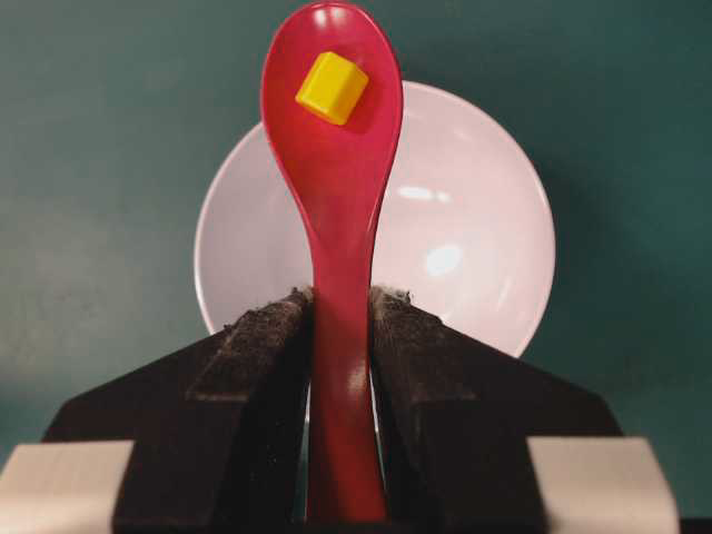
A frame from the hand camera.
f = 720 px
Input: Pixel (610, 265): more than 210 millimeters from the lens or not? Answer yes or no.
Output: yes
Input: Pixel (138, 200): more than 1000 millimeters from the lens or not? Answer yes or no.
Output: no
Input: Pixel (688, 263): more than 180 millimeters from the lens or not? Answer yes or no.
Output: yes
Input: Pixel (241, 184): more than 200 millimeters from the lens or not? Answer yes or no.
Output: yes
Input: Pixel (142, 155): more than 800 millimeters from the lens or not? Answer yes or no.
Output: no
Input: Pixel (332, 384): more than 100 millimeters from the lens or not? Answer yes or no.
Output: yes
